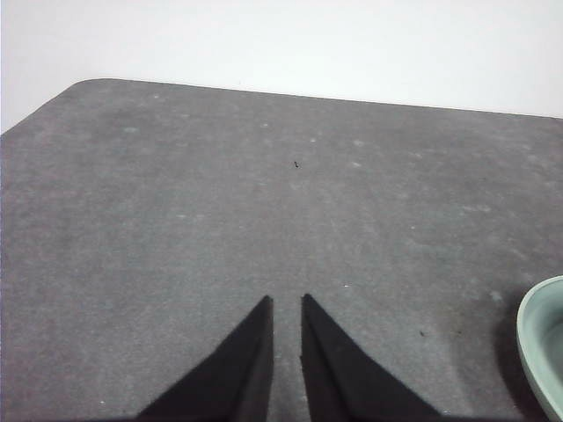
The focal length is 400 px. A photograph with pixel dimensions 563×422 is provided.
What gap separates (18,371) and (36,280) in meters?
0.07

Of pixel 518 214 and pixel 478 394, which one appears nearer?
pixel 478 394

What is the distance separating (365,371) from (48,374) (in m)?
0.22

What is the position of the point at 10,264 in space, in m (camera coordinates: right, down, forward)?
(-0.203, 0.038, 0.292)

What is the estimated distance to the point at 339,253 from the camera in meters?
0.34

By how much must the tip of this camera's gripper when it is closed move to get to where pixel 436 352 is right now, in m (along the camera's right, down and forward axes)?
(0.097, 0.063, 0.141)

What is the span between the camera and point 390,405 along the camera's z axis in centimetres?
6.9

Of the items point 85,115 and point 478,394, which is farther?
point 85,115

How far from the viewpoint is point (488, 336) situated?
28.0 centimetres

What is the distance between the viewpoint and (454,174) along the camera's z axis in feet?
1.65

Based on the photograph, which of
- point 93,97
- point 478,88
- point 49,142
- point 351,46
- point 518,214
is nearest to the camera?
point 518,214

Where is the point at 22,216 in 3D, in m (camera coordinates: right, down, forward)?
(-0.225, 0.004, 0.340)

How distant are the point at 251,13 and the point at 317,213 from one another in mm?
406

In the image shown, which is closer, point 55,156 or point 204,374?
point 204,374

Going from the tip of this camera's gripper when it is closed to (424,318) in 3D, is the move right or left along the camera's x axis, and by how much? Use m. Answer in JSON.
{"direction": "right", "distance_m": 0.097}

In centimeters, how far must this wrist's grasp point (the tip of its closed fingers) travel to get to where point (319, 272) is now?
19.8

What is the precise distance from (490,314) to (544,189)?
274 millimetres

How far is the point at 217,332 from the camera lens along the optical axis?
259mm

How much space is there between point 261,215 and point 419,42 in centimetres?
47.8

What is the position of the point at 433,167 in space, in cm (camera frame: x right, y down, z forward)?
(18.5, -5.6, 51.2)

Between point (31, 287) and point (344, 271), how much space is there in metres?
0.23

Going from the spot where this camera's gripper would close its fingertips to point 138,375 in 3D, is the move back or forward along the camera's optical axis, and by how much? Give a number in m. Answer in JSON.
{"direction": "forward", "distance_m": 0.106}

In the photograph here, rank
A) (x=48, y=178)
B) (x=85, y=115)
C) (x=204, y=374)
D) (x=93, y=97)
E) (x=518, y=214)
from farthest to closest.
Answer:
(x=93, y=97), (x=85, y=115), (x=518, y=214), (x=48, y=178), (x=204, y=374)

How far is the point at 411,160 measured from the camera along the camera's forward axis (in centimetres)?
52.4

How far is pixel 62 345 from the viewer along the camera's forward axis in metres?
0.24

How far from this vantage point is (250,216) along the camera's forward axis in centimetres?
37.5

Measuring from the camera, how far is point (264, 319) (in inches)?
4.08
